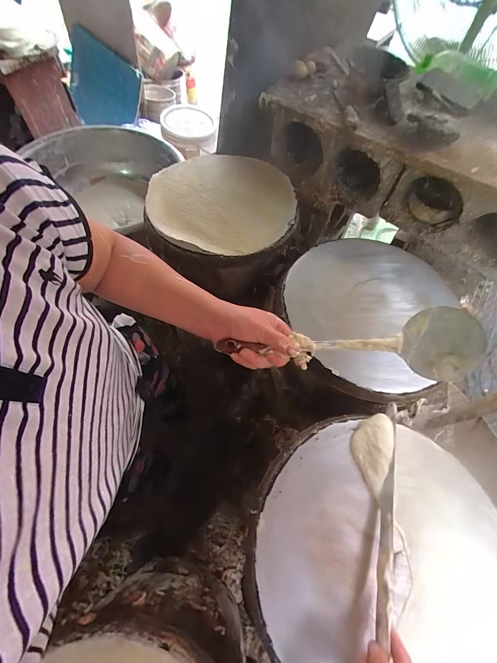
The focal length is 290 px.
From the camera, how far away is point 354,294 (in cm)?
60.1

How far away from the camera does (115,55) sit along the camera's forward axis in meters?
1.62

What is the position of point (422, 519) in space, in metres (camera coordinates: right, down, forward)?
(0.258, 0.279, 0.434)

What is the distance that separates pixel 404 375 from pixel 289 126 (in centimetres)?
66.4

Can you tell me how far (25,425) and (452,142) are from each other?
87.2 centimetres

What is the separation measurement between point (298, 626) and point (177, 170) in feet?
3.05

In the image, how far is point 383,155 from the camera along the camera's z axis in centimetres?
66.8

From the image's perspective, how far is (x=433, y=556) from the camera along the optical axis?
1.368ft

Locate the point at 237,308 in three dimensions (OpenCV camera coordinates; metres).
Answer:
(-0.014, -0.030, 0.386)

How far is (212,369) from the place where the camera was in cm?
137.6

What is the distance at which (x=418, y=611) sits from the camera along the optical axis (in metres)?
0.38

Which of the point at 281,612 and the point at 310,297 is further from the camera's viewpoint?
the point at 310,297

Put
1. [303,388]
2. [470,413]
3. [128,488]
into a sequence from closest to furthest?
[128,488] → [303,388] → [470,413]

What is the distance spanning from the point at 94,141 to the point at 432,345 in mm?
1346

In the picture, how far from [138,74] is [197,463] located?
2.30 metres

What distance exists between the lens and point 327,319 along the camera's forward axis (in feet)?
1.92

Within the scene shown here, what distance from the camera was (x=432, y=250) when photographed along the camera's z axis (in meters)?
0.78

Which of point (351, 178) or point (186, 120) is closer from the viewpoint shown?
point (351, 178)

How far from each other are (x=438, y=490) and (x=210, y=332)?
426mm

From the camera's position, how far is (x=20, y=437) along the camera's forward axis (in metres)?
0.21

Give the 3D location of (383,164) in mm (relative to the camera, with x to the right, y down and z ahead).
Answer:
(325, -403, 707)

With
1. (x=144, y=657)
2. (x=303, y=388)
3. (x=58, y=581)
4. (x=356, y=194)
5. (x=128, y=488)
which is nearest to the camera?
(x=58, y=581)

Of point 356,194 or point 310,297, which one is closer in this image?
point 310,297
